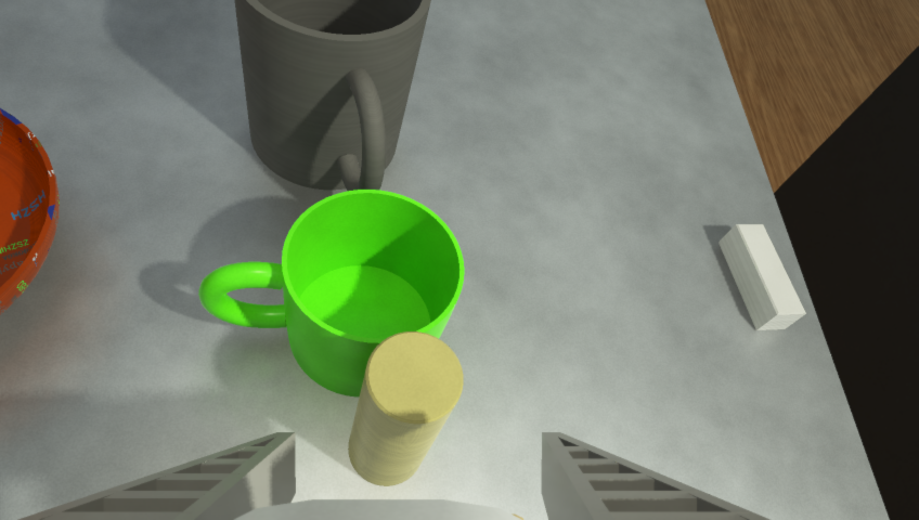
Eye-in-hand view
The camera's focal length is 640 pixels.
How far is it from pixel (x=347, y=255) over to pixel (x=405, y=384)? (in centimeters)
11.1
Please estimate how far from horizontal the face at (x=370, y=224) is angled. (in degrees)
88
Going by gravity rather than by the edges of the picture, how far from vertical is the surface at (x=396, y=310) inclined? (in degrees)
90
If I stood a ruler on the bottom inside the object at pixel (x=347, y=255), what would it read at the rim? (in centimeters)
5.4
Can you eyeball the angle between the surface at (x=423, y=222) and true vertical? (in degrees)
1
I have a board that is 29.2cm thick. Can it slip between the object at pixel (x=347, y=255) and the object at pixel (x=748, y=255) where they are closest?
no
